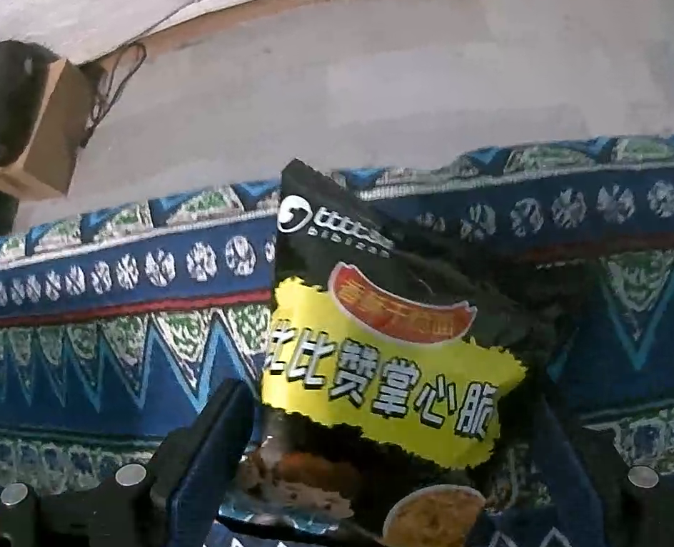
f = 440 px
**Question:** From where this photo was taken, how far away is pixel column 547, row 281 in cm?
**Answer:** ~10.7 cm

**Question:** Need depth of pixel column 333, row 481 from the camera. (in cm)
**Answer:** ~8.6 cm

**Question:** whether pixel column 493, row 264 is farther from the viewer than pixel column 528, row 44
**Answer:** no

**Question:** What's the range from the camera to pixel column 642, row 16 in cm?
**Answer:** ~48.7 cm

**Question:** If you measured from the camera, would pixel column 589, row 456 or pixel column 622, row 145 be closer?
**Answer:** pixel column 589, row 456

